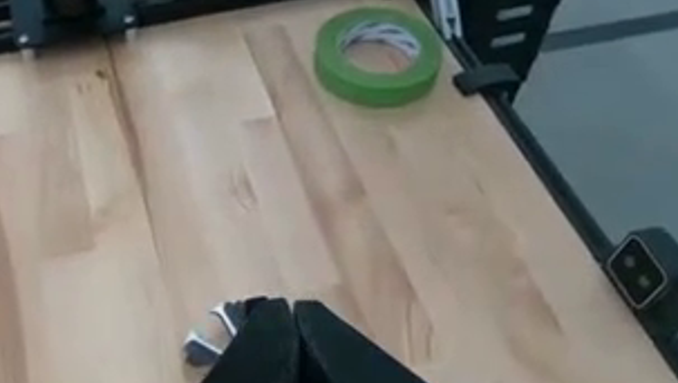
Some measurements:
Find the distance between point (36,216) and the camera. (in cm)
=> Close to 58.1 centimeters.
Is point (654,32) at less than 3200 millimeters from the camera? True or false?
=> True.
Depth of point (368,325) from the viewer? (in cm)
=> 54.8 centimeters.
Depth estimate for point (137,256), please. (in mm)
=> Around 567 millimeters.
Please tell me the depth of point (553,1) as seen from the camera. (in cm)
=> Looks like 93.7 centimeters.
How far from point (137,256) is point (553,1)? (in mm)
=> roughly 627 millimeters
